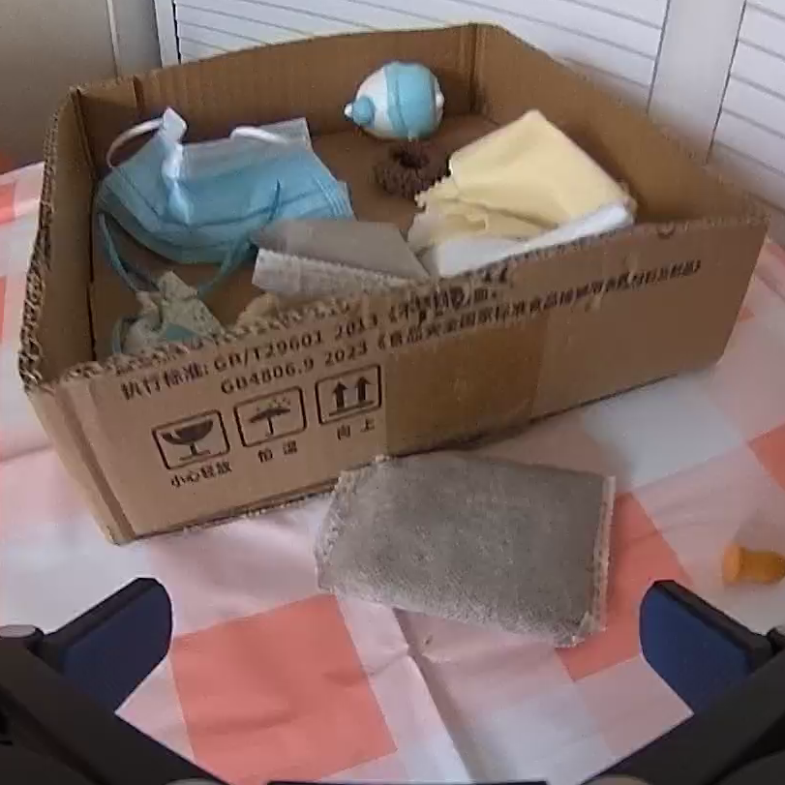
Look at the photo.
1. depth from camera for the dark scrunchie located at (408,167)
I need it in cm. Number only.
36.8
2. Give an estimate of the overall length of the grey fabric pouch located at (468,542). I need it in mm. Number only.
93
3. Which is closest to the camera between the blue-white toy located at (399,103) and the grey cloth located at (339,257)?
grey cloth
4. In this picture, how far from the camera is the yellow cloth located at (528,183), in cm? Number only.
30.5
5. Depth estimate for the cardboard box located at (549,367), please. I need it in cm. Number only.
24.3
